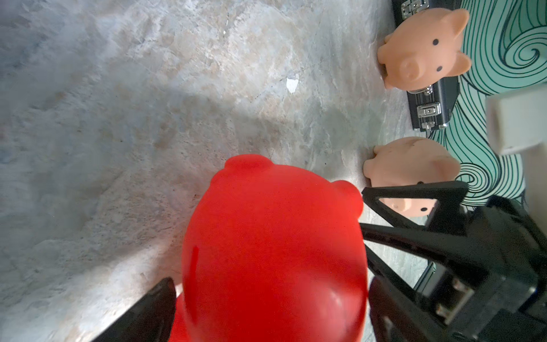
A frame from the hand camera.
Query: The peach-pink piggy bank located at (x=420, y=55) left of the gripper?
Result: no
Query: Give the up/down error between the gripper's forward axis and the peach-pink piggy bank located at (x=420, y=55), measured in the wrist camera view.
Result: 10.8 cm up
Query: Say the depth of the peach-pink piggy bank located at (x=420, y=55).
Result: 28.8 cm
